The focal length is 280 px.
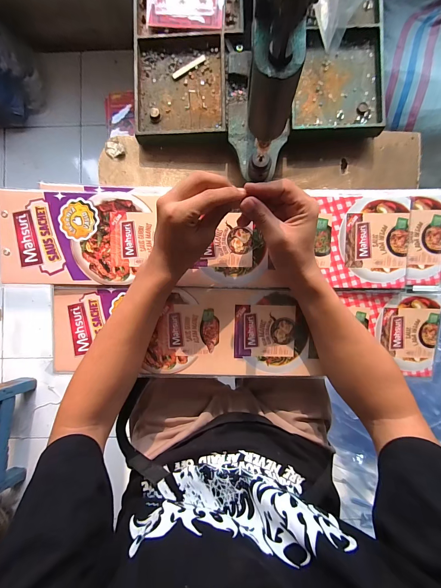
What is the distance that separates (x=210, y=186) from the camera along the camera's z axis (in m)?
0.311

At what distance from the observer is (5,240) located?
403 millimetres

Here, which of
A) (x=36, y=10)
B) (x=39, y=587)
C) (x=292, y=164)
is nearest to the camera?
(x=39, y=587)

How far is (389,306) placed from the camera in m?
0.415

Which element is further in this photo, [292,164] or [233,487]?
[292,164]

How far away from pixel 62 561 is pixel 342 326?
362mm

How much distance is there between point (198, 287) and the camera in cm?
40.7

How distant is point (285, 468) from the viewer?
1.351 ft

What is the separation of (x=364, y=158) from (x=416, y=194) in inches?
3.67

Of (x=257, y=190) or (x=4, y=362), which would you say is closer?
(x=257, y=190)

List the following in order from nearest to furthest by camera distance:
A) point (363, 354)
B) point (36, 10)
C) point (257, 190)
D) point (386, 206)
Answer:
point (257, 190), point (363, 354), point (386, 206), point (36, 10)

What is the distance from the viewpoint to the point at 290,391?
0.459 meters

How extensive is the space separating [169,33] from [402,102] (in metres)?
0.851

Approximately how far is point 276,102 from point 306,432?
1.511 feet

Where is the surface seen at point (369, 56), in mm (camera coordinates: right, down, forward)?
(219, -345, 431)

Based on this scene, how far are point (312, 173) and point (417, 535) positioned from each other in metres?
0.449

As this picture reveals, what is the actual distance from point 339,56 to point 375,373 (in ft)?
1.507

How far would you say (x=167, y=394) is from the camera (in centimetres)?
50.2

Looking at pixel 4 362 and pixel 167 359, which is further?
pixel 4 362

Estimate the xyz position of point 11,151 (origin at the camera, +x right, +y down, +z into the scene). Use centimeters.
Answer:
(-91.0, -61.3, 127.3)

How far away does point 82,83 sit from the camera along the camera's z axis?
131.8 cm

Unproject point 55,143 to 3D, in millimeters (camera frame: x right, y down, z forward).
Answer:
(-718, -651, 1275)

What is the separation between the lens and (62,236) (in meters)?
0.404
